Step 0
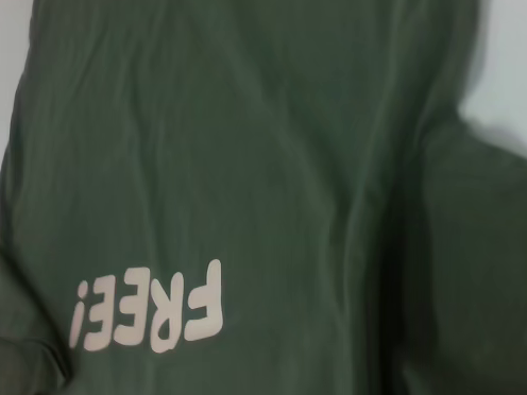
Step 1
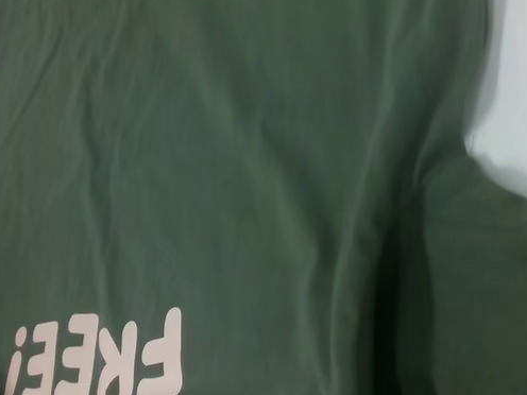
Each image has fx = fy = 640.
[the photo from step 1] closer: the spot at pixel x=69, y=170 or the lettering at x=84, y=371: the lettering at x=84, y=371
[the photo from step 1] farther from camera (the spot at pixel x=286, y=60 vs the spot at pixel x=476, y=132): the spot at pixel x=286, y=60
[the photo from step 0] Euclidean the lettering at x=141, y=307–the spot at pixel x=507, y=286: 26 cm
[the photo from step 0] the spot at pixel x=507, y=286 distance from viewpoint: 26 cm
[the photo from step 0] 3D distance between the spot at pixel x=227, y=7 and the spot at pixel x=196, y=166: 11 cm
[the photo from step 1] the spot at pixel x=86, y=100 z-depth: 46 cm
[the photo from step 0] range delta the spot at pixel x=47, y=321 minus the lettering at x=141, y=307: 8 cm
